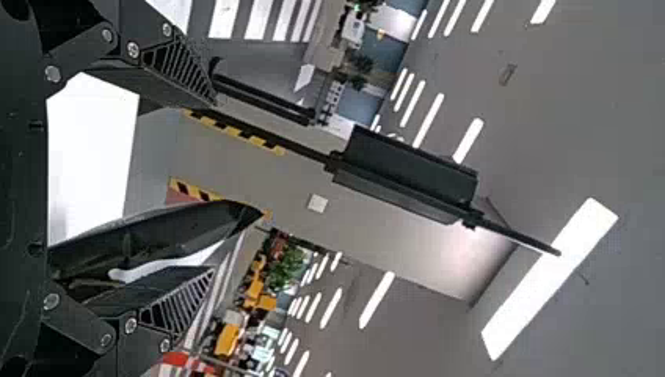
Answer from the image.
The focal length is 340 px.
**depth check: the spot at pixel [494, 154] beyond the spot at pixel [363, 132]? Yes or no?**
yes

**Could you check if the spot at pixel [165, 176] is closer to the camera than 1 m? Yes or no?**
no

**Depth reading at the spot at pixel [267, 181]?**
around 2.49 m

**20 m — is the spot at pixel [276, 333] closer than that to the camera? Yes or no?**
yes

